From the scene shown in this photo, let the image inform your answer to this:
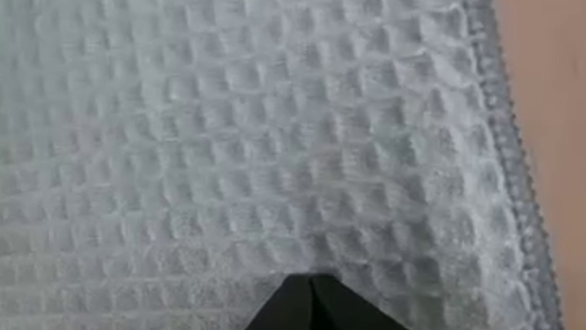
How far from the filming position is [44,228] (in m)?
0.125

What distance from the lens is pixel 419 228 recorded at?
101mm

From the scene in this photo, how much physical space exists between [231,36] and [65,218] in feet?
0.192

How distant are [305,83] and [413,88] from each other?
21 millimetres

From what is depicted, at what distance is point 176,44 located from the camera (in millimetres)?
121

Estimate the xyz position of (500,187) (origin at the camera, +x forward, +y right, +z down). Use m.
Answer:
(0.098, 0.037, 0.004)

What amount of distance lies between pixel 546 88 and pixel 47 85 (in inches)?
4.38

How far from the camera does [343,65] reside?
108 millimetres

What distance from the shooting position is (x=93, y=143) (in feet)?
0.405

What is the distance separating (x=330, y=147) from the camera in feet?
0.353

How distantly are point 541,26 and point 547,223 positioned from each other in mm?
35

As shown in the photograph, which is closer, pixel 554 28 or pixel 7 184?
pixel 554 28

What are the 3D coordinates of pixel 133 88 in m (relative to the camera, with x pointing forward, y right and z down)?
(0.121, -0.037, -0.017)

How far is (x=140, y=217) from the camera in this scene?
11.9 cm

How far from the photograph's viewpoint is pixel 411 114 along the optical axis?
0.338 feet

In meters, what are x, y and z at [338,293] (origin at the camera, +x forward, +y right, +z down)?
(0.094, 0.008, 0.023)

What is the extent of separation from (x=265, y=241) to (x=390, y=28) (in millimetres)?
49

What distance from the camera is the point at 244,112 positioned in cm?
11.2
